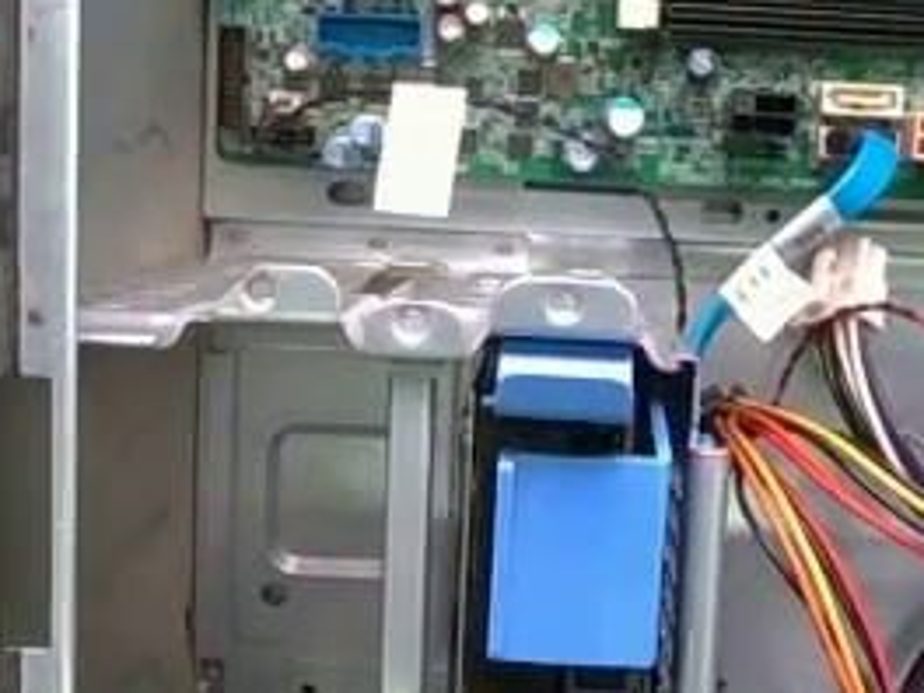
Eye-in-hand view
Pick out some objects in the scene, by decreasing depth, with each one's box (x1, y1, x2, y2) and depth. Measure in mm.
blue cable: [686, 133, 900, 357]; 258 mm
blue plastic drive bracket: [486, 406, 672, 668]; 169 mm

